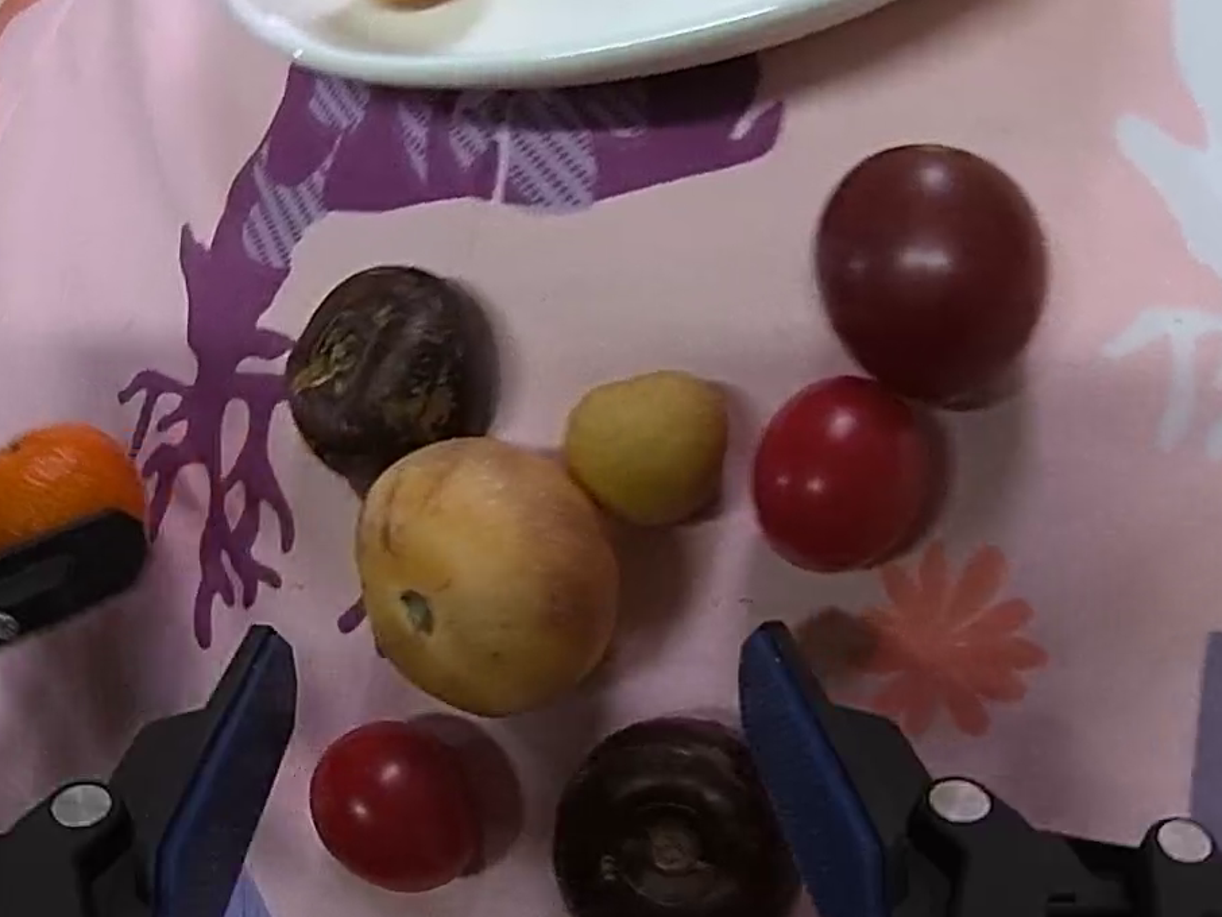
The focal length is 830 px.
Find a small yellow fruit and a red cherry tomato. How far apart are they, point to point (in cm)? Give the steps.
Small yellow fruit: at (649, 438), depth ~ 13.1 cm
Red cherry tomato: at (843, 480), depth ~ 11.5 cm
Offset across the image ~ 2.8 cm
Depth offset = 13.1 - 11.5 = 1.6 cm
Straight-line distance = sqrt(offset across the image**2 + depth offset**2) = sqrt(2.8**2 + 1.6**2) = 3.2 cm
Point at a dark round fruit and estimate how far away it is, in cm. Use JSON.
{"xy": [671, 852], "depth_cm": 11.2}
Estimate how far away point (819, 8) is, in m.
0.124
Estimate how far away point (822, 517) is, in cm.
11.7
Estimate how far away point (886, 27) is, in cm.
15.0
